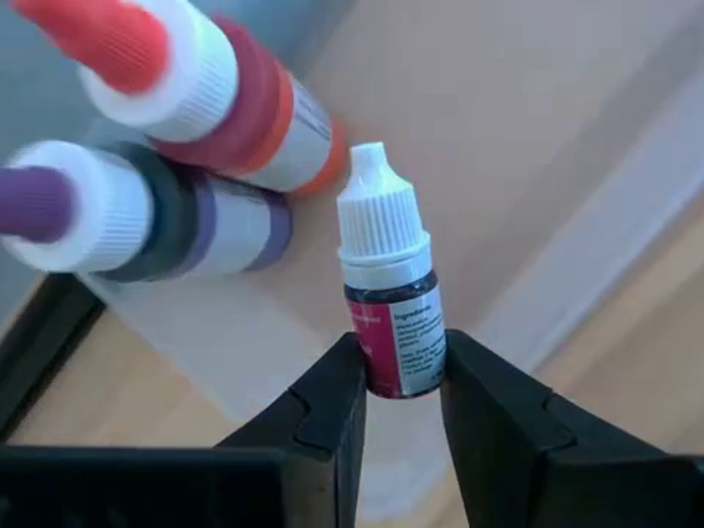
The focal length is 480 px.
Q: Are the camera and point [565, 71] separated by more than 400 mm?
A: no
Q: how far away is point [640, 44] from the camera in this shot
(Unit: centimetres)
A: Roughly 15.5 cm from the viewpoint.
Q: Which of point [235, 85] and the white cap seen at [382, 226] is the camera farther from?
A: It's point [235, 85].
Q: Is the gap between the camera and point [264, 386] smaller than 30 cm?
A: yes
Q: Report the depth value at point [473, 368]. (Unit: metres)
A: I'd say 0.082 m.
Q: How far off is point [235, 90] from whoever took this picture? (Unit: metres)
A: The depth is 0.118 m.
